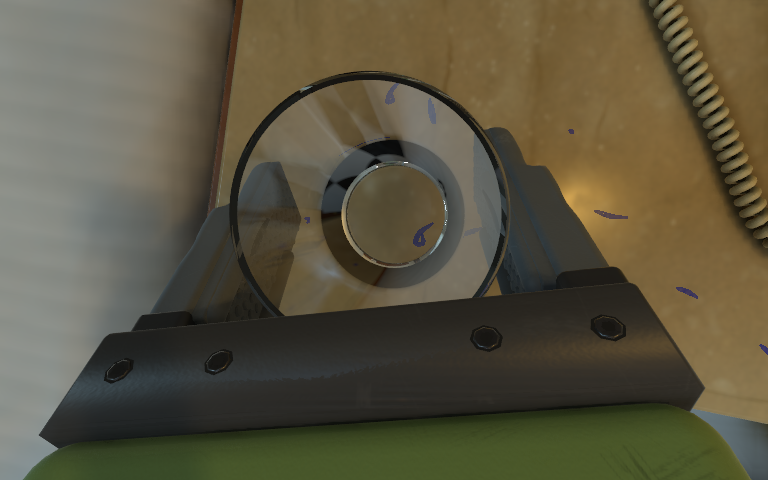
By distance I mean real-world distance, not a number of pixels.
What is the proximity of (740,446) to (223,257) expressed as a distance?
0.735 meters

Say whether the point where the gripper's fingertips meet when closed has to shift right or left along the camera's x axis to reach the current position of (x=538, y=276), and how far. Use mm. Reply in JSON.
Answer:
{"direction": "right", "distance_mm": 33}

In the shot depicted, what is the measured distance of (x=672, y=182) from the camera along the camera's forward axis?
0.723ft

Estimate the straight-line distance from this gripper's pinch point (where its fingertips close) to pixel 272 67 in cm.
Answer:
13.5

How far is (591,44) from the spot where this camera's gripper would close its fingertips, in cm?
15.8

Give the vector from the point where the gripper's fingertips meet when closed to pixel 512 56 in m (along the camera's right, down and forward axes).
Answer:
(0.073, -0.080, 0.073)

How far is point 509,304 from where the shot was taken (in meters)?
0.065

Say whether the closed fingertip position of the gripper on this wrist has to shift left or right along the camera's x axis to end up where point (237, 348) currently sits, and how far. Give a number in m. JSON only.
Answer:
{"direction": "left", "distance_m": 0.023}

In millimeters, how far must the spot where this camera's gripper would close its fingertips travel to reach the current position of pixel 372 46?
120

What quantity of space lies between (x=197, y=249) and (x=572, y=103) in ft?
0.685

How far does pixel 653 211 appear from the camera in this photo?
8.76 inches

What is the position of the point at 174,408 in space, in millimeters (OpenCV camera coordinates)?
(-31, 25, 60)

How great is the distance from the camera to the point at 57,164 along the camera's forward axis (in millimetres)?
253

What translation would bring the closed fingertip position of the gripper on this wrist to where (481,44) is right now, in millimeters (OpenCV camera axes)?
(56, -87, 75)

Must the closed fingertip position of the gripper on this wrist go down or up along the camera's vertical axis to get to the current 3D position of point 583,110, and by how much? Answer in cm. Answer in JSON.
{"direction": "up", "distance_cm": 4.9}

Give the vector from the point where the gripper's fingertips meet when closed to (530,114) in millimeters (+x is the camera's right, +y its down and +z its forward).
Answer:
(84, -47, 74)

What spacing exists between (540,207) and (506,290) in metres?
0.025

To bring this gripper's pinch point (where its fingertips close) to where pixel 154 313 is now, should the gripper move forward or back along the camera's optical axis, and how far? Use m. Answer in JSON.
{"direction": "back", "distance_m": 0.062}

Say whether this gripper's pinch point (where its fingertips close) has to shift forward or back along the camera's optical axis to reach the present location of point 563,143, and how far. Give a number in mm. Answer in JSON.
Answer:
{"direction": "forward", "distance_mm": 73}

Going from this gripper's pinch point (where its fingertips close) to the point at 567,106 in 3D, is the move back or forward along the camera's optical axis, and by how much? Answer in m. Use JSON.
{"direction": "forward", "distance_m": 0.072}
